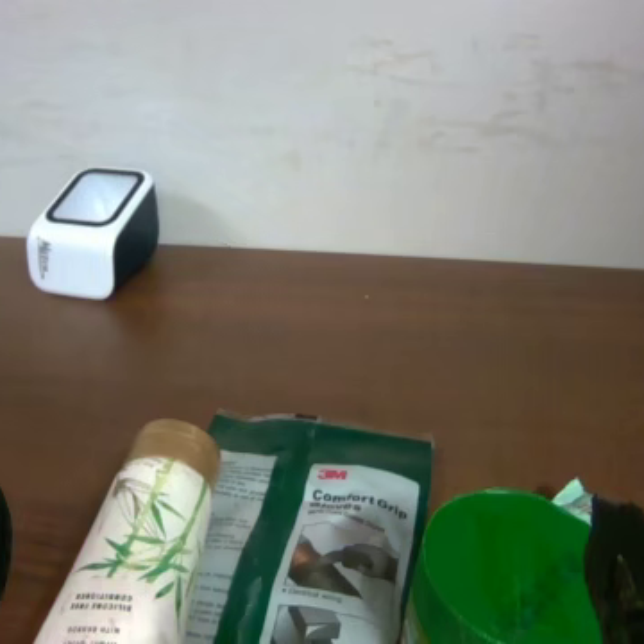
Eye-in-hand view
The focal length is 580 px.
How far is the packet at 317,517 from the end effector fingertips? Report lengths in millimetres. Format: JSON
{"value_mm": 207}

